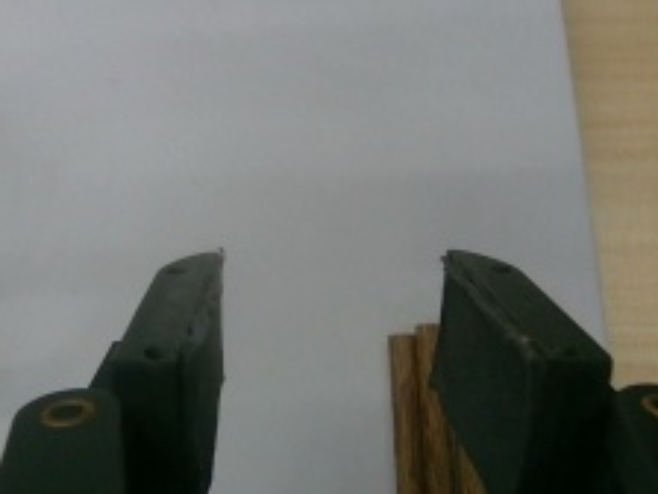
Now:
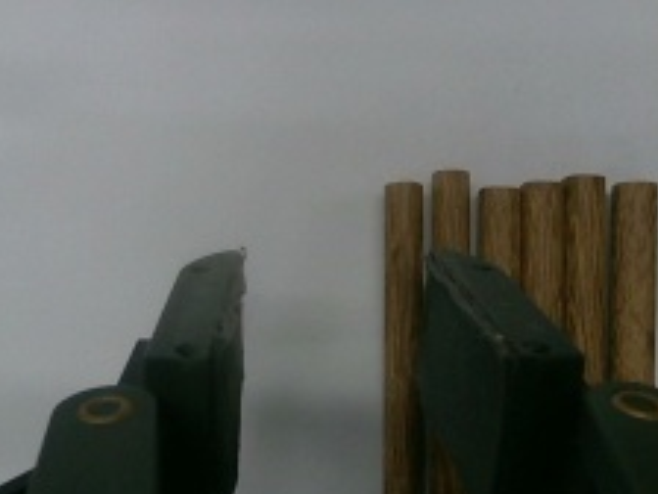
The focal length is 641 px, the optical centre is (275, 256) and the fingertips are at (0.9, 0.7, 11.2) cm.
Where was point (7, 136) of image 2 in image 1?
[101, 305]
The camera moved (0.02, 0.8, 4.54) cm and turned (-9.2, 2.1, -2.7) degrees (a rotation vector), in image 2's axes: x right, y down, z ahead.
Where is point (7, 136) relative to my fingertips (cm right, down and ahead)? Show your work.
In image 1: (101, 305)
Lens distortion: small
Without the rotation = (101, 305) rotated by (9.2, -2.1, 2.7) degrees = (75, 193)
Parallax in x = 75 − 7 = 68 px
Pixels from centre = 75 − 275 = -200 px
Depth = (focal length × move right − pixels from centre × move ahead) ÷ parallax = (641 × 0.02 − (-200) × 4.54) ÷ 68 = (12.82 − (-908)) ÷ 68 = 920.82 ÷ 68 = 13.5 cm
Right of the camera = (x − centre x) × depth ÷ focal length = (7 − 275) × 13.5 ÷ 641 = -5.6 cm
Down from the camera = (y − centre y) × depth ÷ focal length = (136 − 256) × 13.5 ÷ 641 = -2.5 cm
Offset = (right, down, depth) − fingertips = (-5.6, -2.5, 13.5) − (0.9, 0.7, 11.2) = (-6.5, -3.2, 2.3) cm
Between the fingers? no
